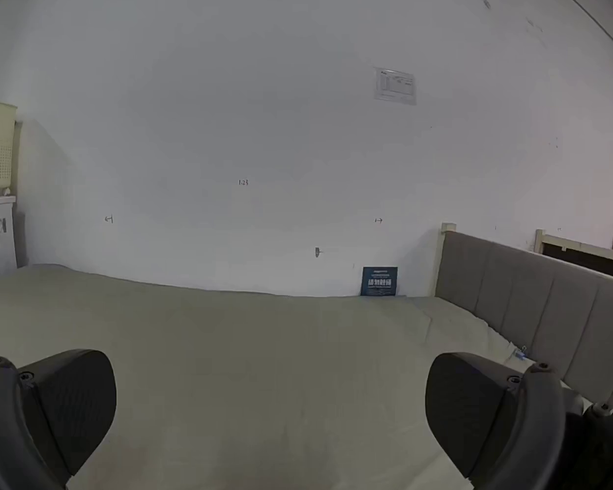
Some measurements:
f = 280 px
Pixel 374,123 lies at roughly 115.7 cm from the camera.
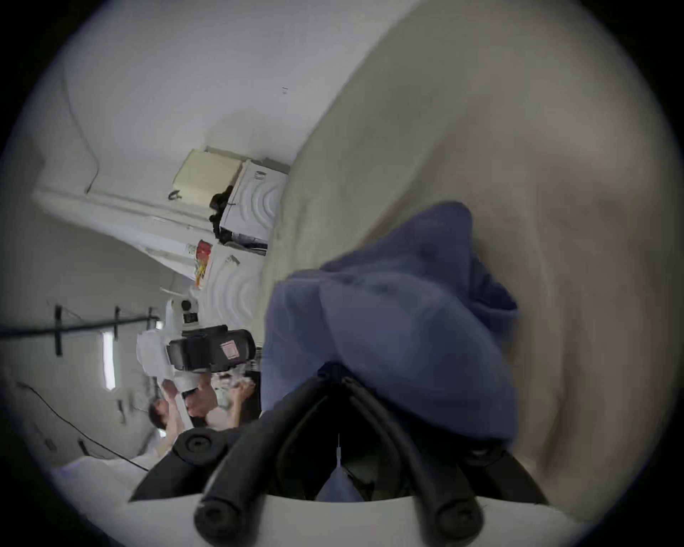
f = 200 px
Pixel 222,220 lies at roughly 108.9 cm from the camera.
